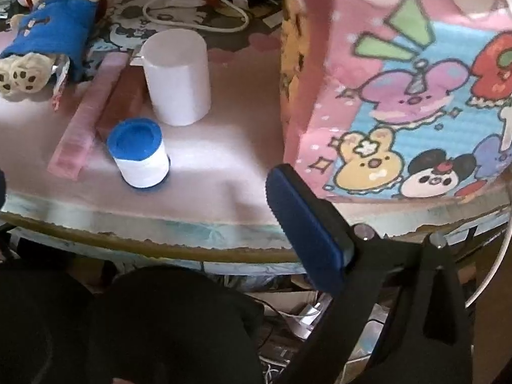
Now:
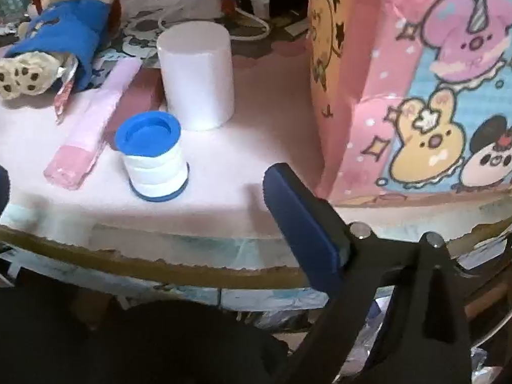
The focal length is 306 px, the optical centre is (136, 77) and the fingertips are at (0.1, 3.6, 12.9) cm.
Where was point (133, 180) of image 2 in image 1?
[123, 174]
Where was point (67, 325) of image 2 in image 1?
[68, 295]
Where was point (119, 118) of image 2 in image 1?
[109, 118]
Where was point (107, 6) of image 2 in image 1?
[94, 4]
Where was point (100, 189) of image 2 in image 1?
[95, 179]
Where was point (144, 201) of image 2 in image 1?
[134, 191]
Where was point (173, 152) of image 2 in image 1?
[156, 154]
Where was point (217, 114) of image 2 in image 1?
[195, 112]
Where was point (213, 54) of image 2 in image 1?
[192, 66]
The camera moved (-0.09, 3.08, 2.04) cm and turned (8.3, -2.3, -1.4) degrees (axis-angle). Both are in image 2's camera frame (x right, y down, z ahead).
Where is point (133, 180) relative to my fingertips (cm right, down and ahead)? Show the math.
Same point in image 1: (123, 174)
Lens distortion: small
Without the rotation = (123, 174) rotated by (-8.3, 2.3, 1.4) degrees = (132, 225)
Shift in y = 225 - 180 = 45 px
Pixels from centre = 225 - 77 = 148 px
Depth = (focal length · move down - pixels from centre · move ahead) / shift = (306 · 3.08 - 148 · 2.04) / 45 = (942.48 - 301.92) / 45 = 640.56 / 45 = 14.2 cm
Right of the camera ≈ -0.1 cm
Down from the camera ≈ 5.0 cm
Offset = (right, down, depth) - fingertips = (-0.1, 5.0, 14.2) - (0.1, 3.6, 12.9) = (-0.2, 1.4, 1.3) cm
Is that point where the fingertips would close? maybe
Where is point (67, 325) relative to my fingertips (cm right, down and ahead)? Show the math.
Same point in image 1: (68, 295)
Lens distortion: too large to triangulate
Depth by eye ≈ 21.6 cm
Right of the camera ≈ -6.6 cm
Down from the camera ≈ 23.8 cm
Offset = (right, down, depth) - fingertips = (-6.6, 23.8, 21.6) - (0.1, 3.6, 12.9) = (-6.7, 20.2, 8.7) cm
Is that point where the fingertips would close? no
